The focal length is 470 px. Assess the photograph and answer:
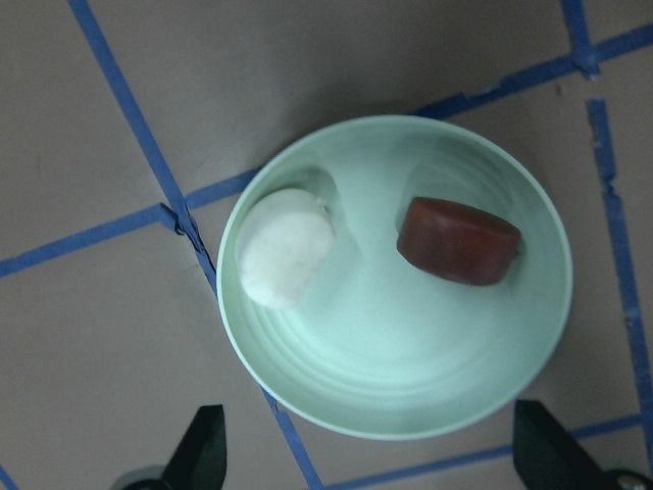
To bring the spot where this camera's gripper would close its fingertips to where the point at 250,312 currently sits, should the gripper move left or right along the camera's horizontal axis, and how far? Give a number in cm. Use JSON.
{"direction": "left", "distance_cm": 5.8}

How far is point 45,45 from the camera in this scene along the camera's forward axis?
236 millimetres

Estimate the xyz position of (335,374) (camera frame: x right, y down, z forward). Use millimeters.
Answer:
(3, 80, 290)

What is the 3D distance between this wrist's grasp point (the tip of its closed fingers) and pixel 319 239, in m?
0.109

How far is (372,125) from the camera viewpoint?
0.760 feet

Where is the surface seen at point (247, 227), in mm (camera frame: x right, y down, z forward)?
(-44, -9, 250)

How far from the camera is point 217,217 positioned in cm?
26.4

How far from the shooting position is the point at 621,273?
25.6 cm

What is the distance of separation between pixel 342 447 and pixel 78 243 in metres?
0.212

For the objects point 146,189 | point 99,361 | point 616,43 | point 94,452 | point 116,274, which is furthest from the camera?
point 94,452

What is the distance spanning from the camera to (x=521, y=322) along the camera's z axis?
0.260 metres

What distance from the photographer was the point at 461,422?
0.279m

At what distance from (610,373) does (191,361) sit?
256 millimetres

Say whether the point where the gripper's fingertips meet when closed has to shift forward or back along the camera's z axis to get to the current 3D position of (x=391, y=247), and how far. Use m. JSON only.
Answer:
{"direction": "forward", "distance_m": 0.099}

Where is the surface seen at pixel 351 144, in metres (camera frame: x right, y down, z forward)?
(0.010, -0.051, 0.239)

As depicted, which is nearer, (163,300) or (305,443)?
(163,300)

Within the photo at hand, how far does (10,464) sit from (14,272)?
166 millimetres

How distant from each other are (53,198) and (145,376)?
0.124 metres

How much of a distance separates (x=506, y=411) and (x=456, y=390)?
42mm

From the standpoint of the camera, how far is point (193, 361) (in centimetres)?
29.9

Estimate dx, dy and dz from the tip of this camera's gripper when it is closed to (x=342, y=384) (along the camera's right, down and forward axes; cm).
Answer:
(-0.5, 2.8, 13.0)

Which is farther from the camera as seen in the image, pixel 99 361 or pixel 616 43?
pixel 99 361

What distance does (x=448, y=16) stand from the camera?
0.719 feet

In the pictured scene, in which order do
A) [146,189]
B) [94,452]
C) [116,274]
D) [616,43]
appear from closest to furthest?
[616,43] → [146,189] → [116,274] → [94,452]

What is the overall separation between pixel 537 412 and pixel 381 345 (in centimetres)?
15.2

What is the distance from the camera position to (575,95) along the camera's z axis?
227 millimetres

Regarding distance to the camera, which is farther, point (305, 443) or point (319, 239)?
point (305, 443)
